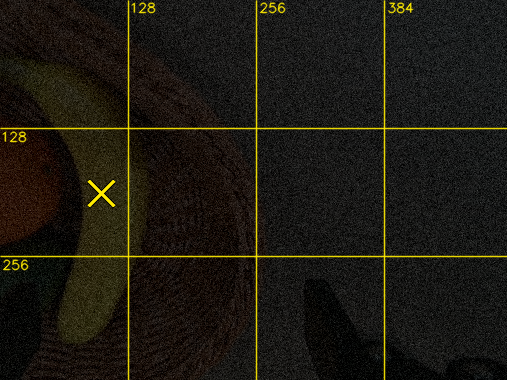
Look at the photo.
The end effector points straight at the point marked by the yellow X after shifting 4.4 cm left and 1.2 cm up.
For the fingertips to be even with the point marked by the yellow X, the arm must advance 8.8 cm.
